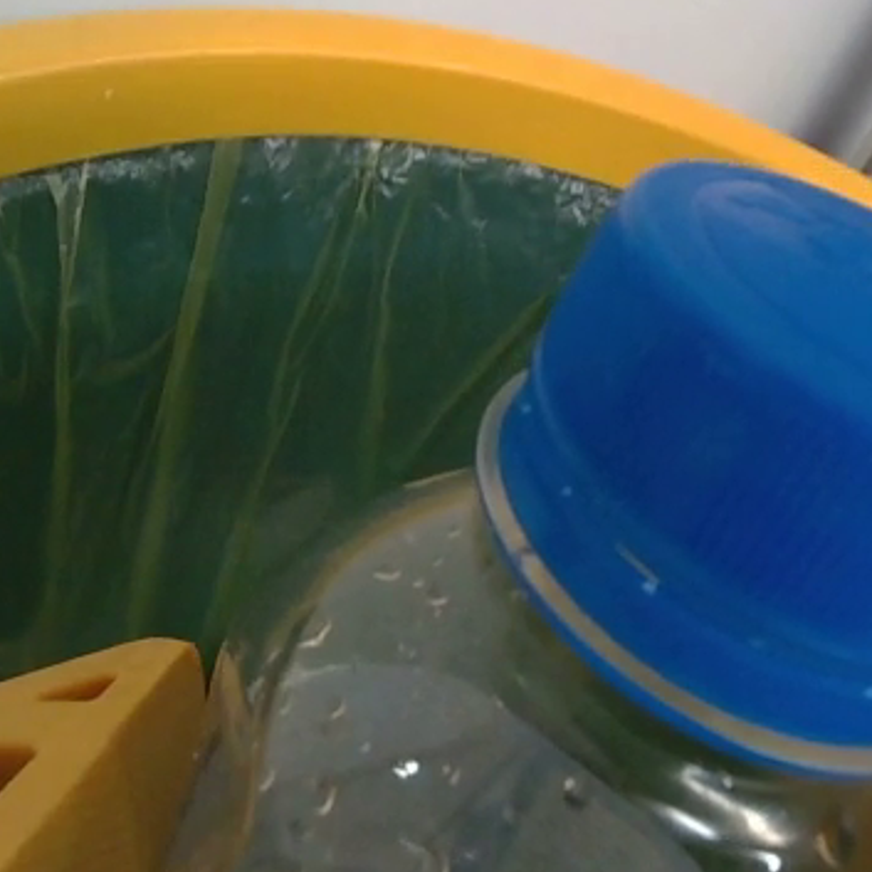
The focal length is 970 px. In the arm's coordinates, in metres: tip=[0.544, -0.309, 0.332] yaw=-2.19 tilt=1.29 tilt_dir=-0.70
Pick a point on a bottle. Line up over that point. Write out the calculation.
Bottle: at (445, 725)
Where the gripper would land: (489, 671)
Gap right in the picture ≈ -0.009 m
Gap up in the picture ≈ -0.015 m
Picture right, in the arm's axes = (cos(yaw), sin(yaw)) = (cos(-2.19), sin(-2.19)) = (-0.580, -0.814)
Picture up, in the arm's axes = (-sin(yaw), cos(yaw)) = (0.814, -0.580)
Move = gap right × picture right + gap up × picture up = -0.009 × (-0.580, -0.814) + (-0.015) × (0.814, -0.580) = (-0.007, 0.016) m
Target = tip + move = (0.544, -0.309) + (-0.007, 0.016) = (0.537, -0.293) m
Distance to move = √((-0.007)² + 0.016²) = 0.017 m
Lined up before moving (within 0.02 m)? 0.017 < 0.02, so yes
